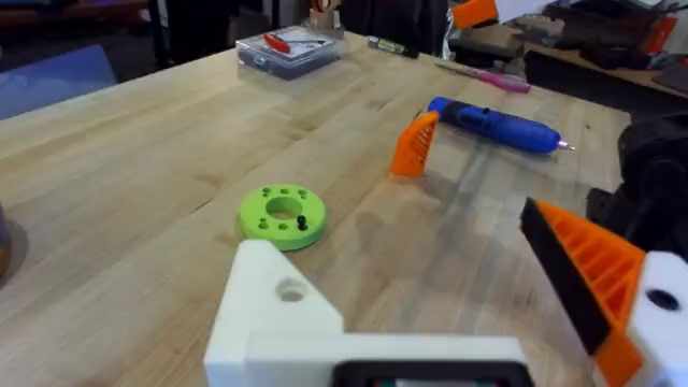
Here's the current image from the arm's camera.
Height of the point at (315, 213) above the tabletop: 2.0 cm.
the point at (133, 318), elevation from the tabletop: 0.0 cm.
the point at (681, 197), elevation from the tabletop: 12.2 cm.
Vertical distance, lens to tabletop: 28.4 cm.
